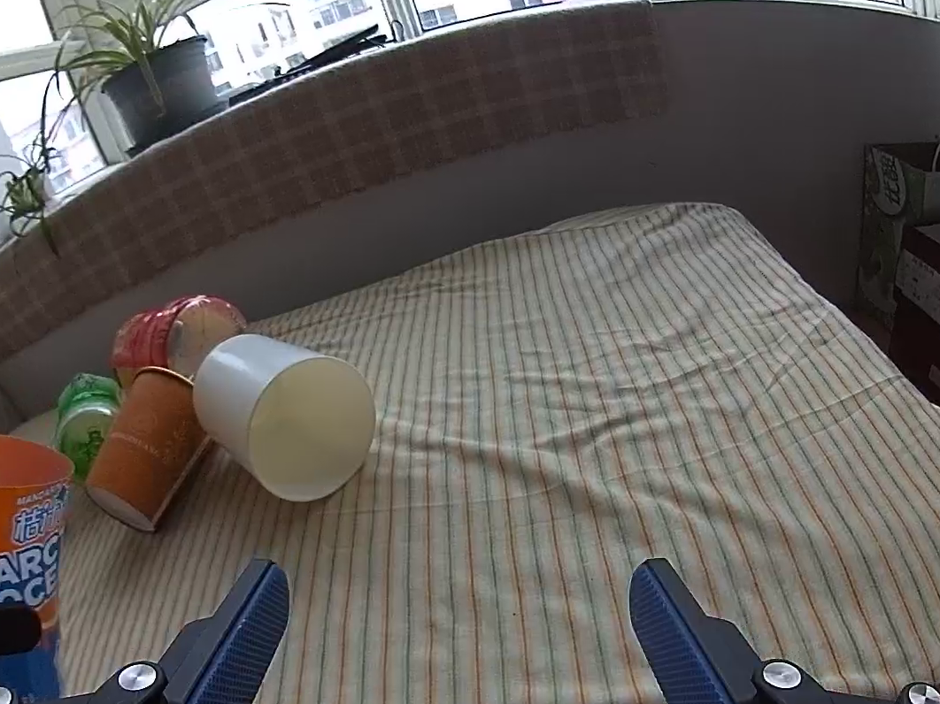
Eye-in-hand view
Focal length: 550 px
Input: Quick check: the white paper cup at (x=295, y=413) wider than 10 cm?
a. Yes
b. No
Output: b
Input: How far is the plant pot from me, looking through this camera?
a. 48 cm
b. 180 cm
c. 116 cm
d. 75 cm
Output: a
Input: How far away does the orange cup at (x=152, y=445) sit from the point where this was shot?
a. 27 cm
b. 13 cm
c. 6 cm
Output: a
